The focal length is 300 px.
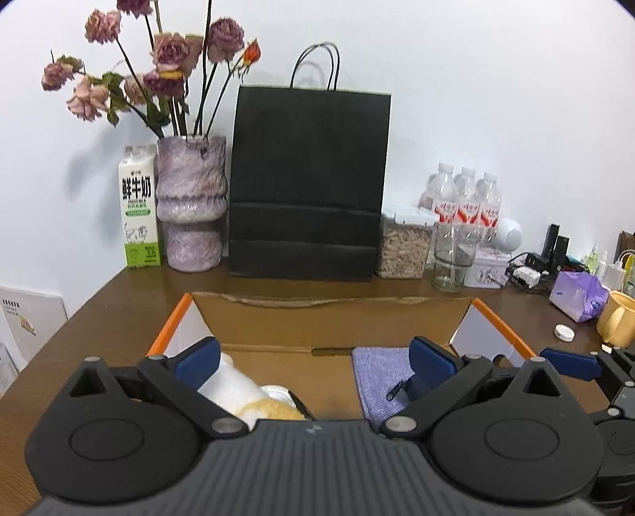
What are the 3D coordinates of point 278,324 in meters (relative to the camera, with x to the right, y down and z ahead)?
(-0.039, 0.064, 0.314)

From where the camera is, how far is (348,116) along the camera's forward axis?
43.3 centimetres

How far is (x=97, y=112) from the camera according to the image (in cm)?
32.4

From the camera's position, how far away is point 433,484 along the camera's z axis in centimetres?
4.0

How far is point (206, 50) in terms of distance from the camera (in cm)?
32.6

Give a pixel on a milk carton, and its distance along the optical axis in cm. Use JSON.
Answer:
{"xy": [139, 206], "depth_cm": 47.5}

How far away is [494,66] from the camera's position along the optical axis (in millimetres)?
482

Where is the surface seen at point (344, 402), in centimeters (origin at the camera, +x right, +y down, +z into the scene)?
(2.8, 13.0, 25.9)

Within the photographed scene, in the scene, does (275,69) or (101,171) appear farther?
(101,171)

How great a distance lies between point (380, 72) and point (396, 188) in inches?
9.91

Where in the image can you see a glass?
(453, 258)

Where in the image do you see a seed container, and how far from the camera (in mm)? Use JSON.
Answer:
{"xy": [404, 249], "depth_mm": 524}

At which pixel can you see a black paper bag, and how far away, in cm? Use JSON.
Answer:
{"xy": [305, 186], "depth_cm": 47.3}

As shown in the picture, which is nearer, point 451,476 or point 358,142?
point 451,476

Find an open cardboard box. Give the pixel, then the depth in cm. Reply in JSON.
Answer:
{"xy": [329, 313], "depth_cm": 31.3}

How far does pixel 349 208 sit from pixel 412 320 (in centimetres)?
23.2

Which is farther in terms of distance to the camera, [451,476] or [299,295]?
[299,295]

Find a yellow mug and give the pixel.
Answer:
(619, 324)

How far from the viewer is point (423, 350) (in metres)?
0.123

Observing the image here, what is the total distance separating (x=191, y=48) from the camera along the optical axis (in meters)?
0.305

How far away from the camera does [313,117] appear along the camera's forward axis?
43.6 cm

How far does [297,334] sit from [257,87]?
0.387m

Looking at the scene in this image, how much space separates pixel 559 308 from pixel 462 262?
25.1 centimetres
